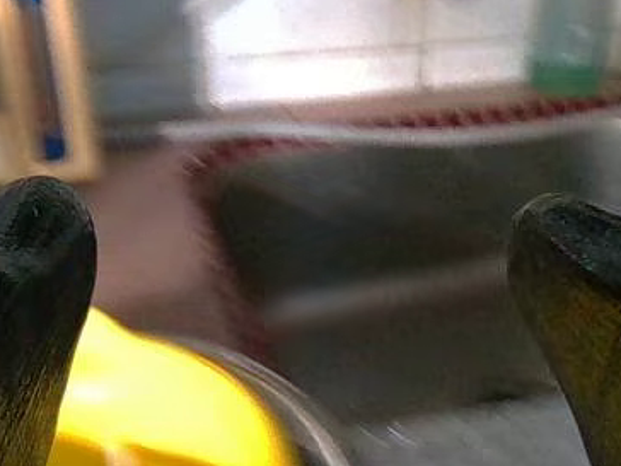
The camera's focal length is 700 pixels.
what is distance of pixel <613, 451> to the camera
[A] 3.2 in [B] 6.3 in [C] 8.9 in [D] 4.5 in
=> A
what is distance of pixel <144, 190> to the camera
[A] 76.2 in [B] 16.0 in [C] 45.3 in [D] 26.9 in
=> B
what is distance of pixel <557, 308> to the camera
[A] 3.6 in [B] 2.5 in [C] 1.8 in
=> A
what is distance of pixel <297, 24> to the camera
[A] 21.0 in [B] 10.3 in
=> A
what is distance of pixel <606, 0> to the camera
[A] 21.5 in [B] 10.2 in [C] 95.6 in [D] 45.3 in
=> A
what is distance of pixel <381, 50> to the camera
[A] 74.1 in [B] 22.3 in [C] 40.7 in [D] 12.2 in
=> B
